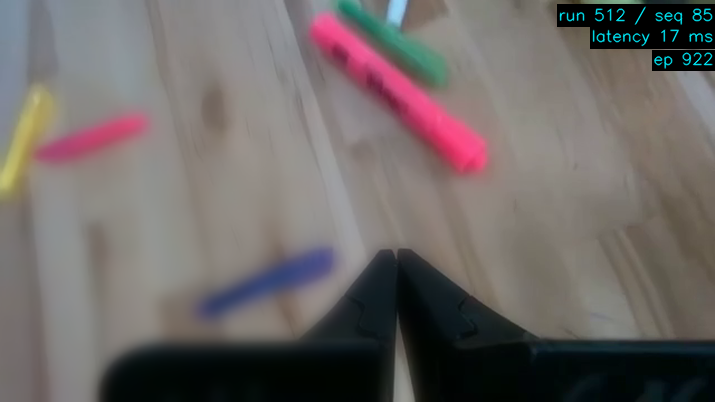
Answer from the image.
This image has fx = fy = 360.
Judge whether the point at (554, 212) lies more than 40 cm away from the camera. No.
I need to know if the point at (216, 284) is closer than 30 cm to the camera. Yes.
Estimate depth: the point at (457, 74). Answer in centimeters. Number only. 19.3
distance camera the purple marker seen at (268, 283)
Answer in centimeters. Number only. 20.0
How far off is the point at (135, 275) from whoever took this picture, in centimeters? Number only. 22.2
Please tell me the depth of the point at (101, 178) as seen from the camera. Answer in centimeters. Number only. 24.2
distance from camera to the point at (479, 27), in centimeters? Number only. 19.4
